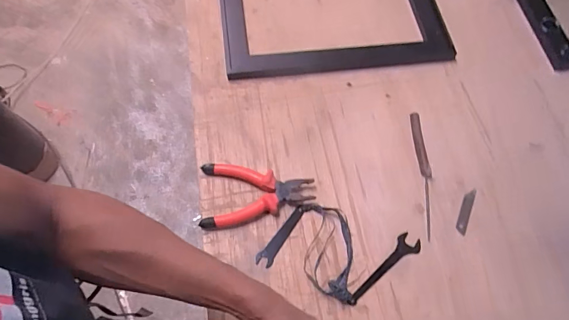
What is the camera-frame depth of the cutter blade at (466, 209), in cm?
63.9
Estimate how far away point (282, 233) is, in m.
0.61
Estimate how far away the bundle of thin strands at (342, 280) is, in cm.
60.3
